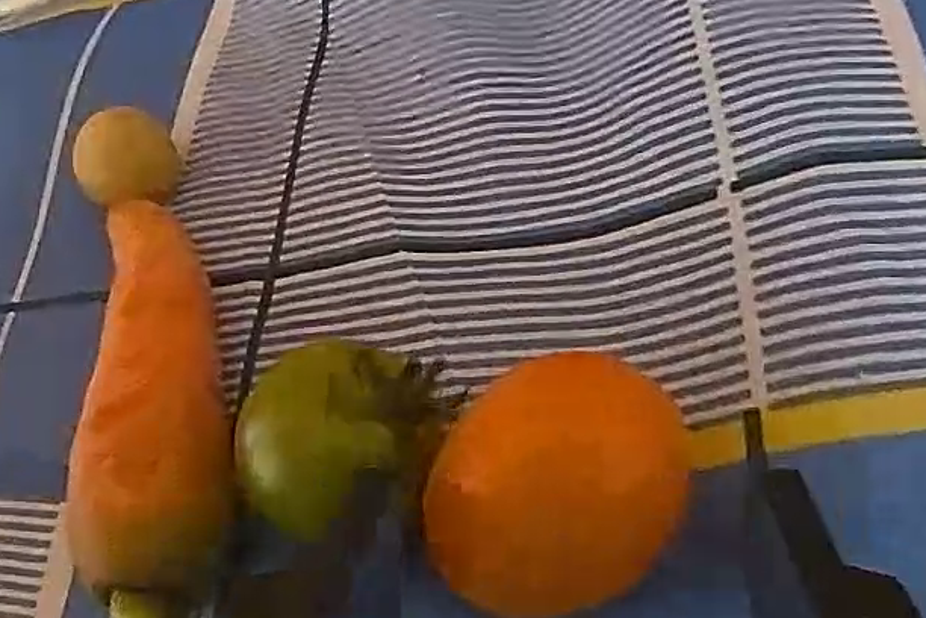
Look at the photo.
To end up at the small tan ball, should the orange fruit @ (557, 486) be nudged left or right? left
When the small tan ball is moved over to the green fruit @ (330, 412), does it end up farther from the camera or closer to it? closer
i want the green fruit @ (330, 412) where the orange fruit @ (557, 486) is. how far left/right, up/down and forward/back in camera terms? In cm, please. 3 to the right; 1 down; 1 back
Would a 1 centimeter gap between the fingers be wide enough for the orange fruit @ (557, 486)? Return a boolean. False
vertically in the picture, does the green fruit @ (330, 412) go down or up to reach the small tan ball? up
